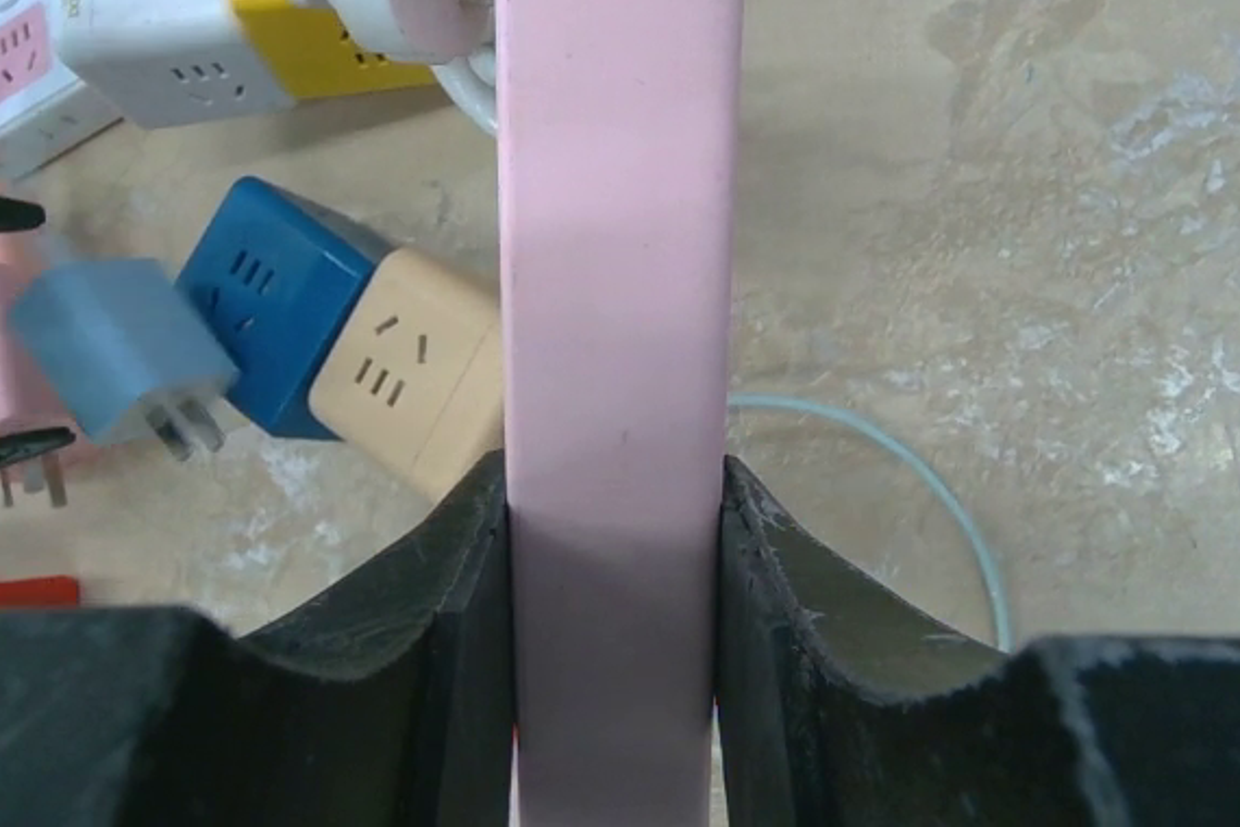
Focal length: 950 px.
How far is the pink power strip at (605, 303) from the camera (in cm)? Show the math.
True size ≈ 2.7 cm
Edge pixels: (501, 301), (729, 306)
Apparent size = √((729 - 501)² + (306 - 301)²) = 228 px
Distance from the camera = focal length × true size / apparent size = 950 × 2.7 / 228 = 11.2 cm
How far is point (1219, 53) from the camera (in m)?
0.26
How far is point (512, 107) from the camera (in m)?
0.10
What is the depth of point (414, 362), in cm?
25.9
